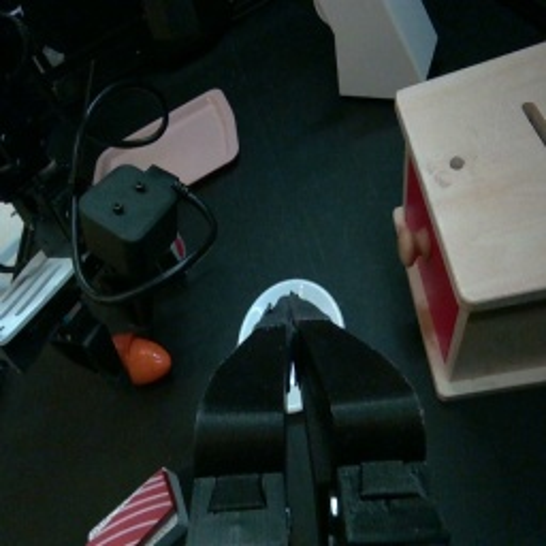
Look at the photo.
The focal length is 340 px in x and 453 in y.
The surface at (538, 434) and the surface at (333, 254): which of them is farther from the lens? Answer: The surface at (333, 254).
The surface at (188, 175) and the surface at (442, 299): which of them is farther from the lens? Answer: The surface at (188, 175).
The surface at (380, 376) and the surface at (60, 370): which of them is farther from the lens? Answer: The surface at (60, 370).
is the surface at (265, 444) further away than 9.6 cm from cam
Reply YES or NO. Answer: NO.
